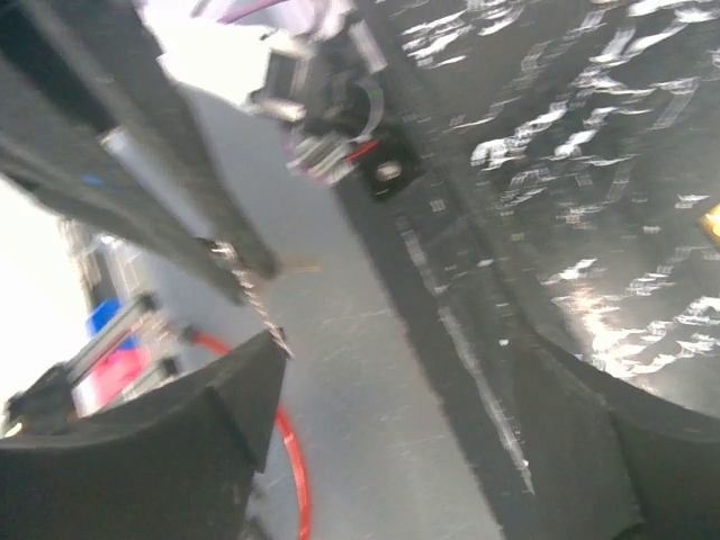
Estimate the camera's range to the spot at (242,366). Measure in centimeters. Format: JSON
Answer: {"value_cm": 11.2}
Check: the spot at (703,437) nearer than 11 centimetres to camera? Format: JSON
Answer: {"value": true}
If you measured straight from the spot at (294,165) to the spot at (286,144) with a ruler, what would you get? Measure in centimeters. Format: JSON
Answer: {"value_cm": 3.1}
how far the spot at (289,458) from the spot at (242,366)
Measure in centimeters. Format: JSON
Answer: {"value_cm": 56.0}
